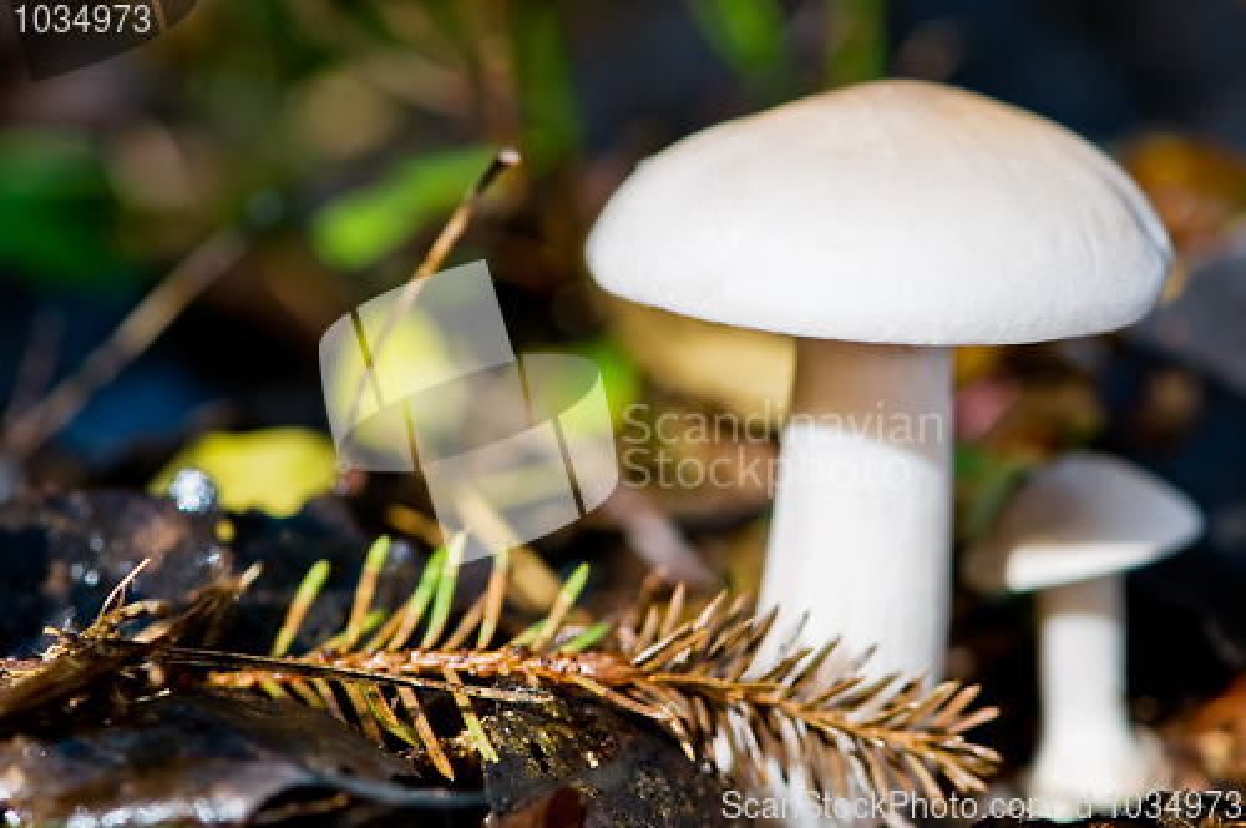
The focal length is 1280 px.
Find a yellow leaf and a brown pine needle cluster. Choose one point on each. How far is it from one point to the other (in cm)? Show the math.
Yellow leaf: pixel (260, 467), depth ≈ 23.4 cm
Brown pine needle cluster: pixel (636, 682), depth ≈ 15.2 cm
Gap in the image plane ≈ 7.1 cm
Depth gap = 23.4 - 15.2 = 8.2 cm
Distance = √(gap in the image plane² + depth gap²) = √(7.1² + 8.2²) = 10.8 cm
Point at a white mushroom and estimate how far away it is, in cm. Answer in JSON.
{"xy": [880, 310], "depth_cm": 14.7}
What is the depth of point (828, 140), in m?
0.16
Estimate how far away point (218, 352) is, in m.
0.34
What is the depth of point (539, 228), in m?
0.32
